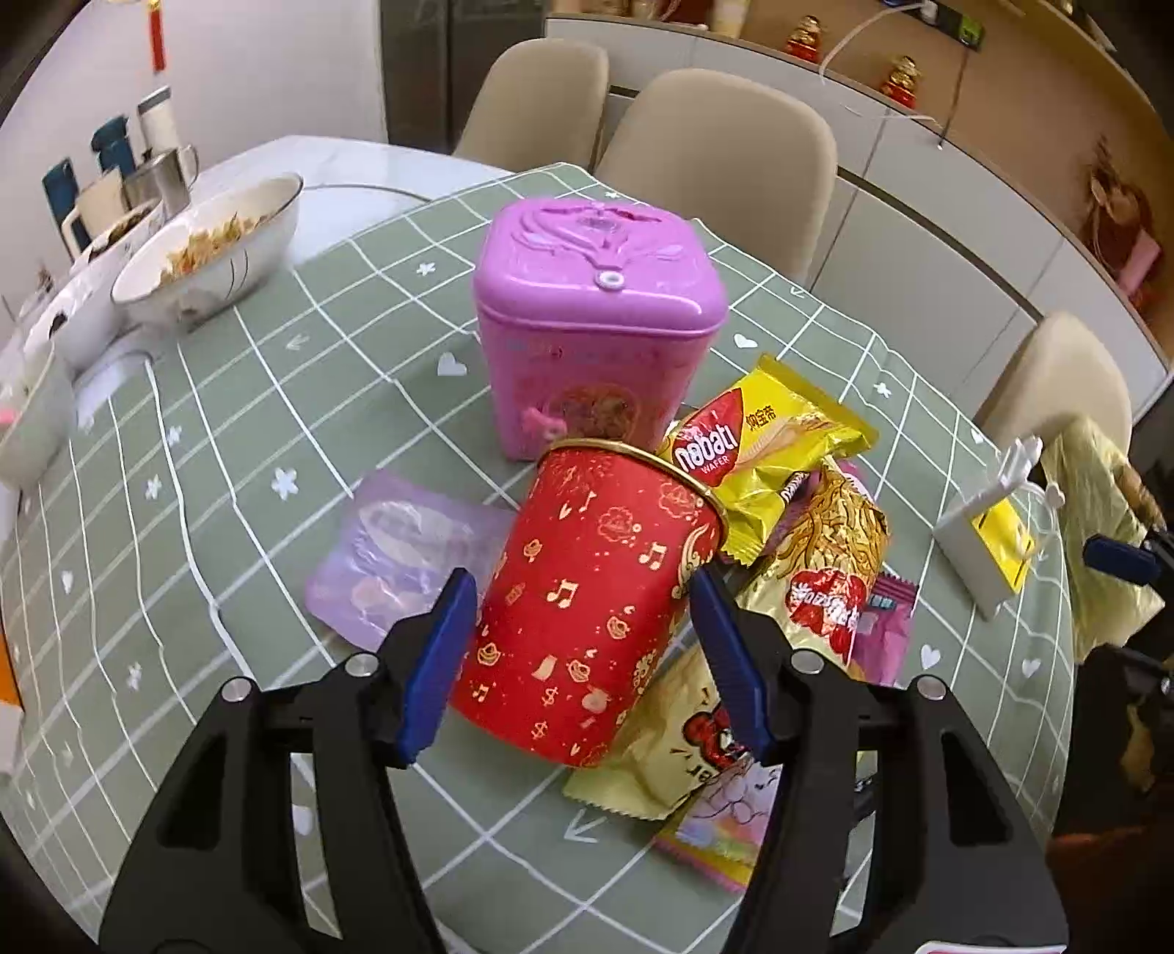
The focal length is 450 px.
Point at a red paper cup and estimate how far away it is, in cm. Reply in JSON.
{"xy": [613, 531], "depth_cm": 11.3}
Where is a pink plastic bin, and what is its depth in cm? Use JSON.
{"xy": [601, 303], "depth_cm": 12.1}
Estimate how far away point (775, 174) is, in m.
0.585
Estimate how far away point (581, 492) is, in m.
0.119
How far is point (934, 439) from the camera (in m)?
0.238
